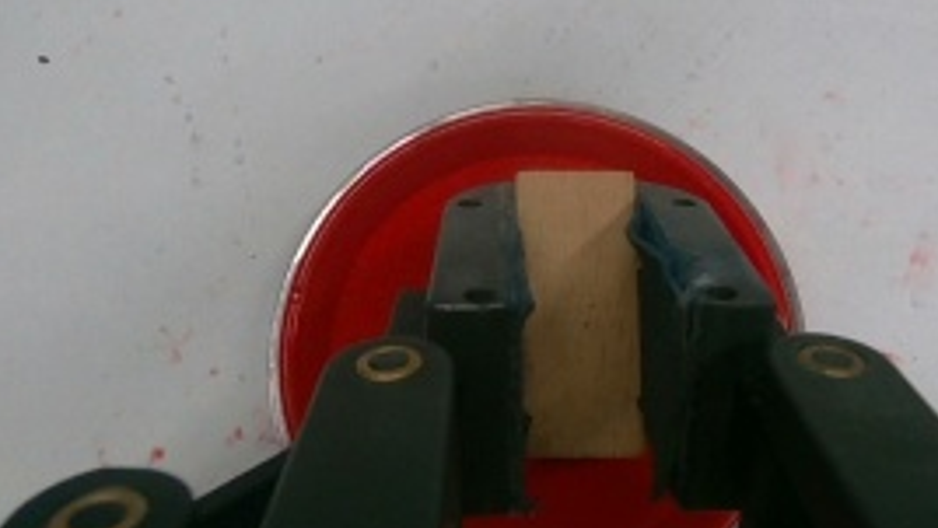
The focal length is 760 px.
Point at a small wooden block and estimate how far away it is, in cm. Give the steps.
Position in the image: (575, 204)
Opposite edges: (575, 171), (583, 454)
Apparent span = sqrt((583 - 575)^2 + (454 - 171)^2) = 283 px
Physical span: about 3.8 cm
Distance = focal length * physical span / apparent span = 760 * 3.8 / 283 = 10.2 cm
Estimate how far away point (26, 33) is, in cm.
13.7
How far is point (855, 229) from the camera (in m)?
0.13
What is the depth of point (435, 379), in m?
0.07
